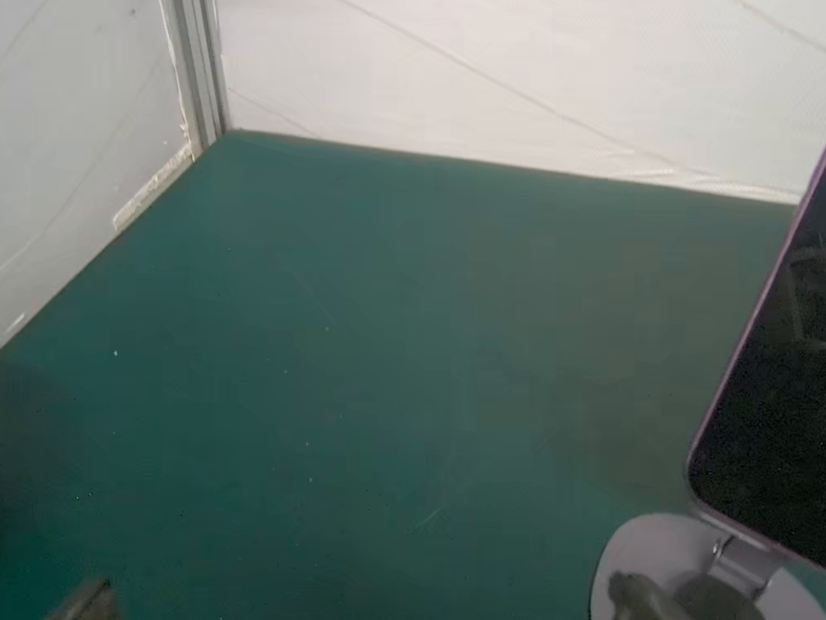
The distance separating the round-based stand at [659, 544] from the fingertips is 6.8 inches.
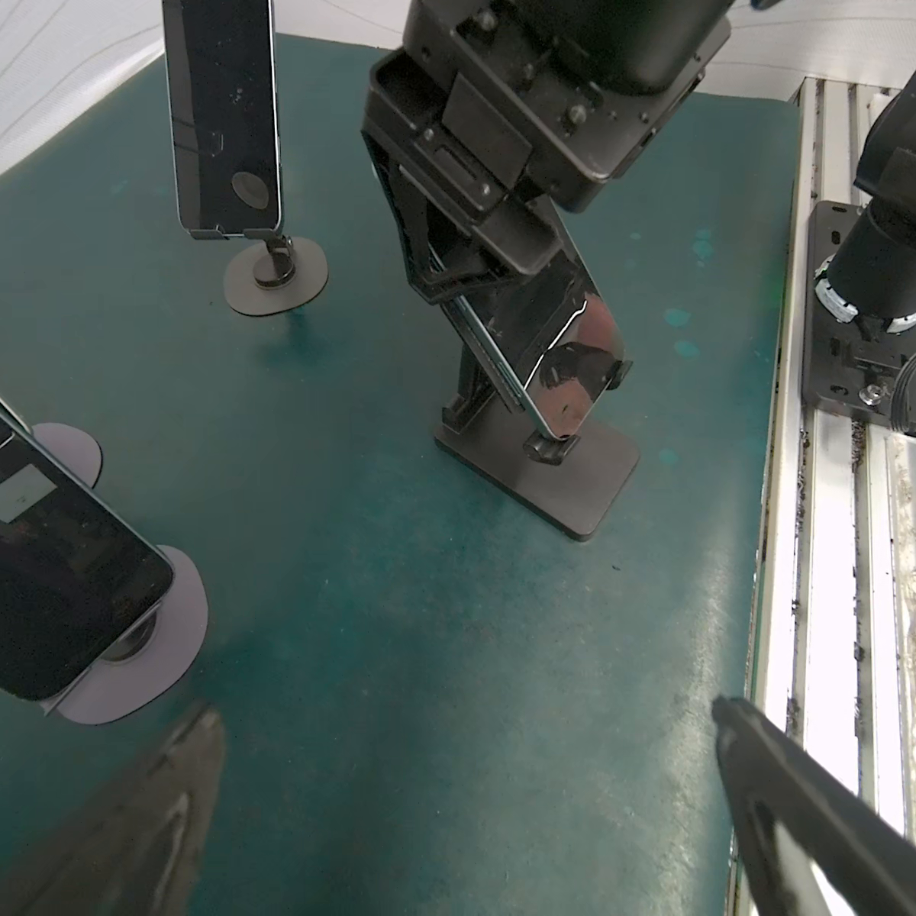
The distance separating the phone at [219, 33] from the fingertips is 15.9 inches.
